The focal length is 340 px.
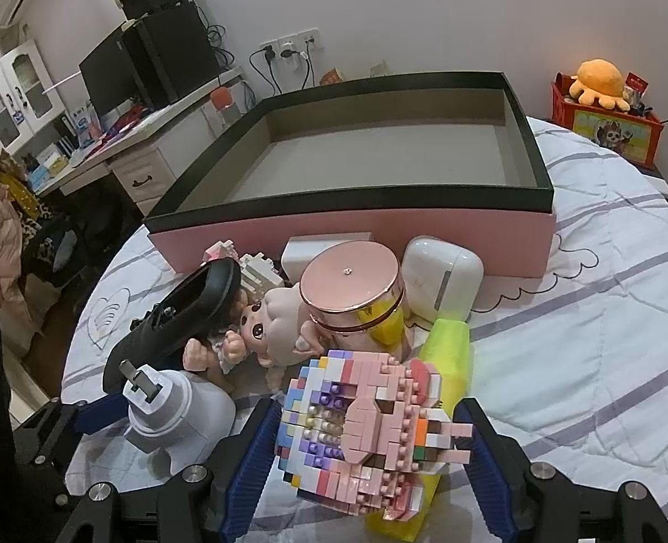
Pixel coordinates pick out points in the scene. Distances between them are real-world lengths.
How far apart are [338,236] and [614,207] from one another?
206 mm

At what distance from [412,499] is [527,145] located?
0.709 ft

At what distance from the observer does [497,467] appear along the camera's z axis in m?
0.068

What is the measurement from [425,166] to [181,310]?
221 millimetres

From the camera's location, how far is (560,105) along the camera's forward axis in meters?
0.752

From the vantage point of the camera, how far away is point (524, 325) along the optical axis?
15.7 centimetres

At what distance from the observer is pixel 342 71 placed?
111.2 cm

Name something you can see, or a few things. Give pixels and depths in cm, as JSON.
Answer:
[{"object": "white case", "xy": [442, 280], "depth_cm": 16.2}, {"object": "yellow bar", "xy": [448, 361], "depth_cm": 14.3}]

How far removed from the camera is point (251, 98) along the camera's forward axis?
128.3cm

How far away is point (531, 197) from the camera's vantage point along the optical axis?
0.145 meters

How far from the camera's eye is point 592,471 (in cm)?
9.6

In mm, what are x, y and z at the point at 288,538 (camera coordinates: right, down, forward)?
(-23, 114, 116)

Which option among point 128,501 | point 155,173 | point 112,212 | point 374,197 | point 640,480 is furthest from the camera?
point 112,212

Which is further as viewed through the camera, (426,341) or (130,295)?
(130,295)

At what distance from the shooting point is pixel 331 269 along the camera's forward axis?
0.155 meters

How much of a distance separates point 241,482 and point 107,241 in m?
1.776

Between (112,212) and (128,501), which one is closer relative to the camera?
(128,501)

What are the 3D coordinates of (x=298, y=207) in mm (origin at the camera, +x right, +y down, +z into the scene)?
(-20, -37, 194)
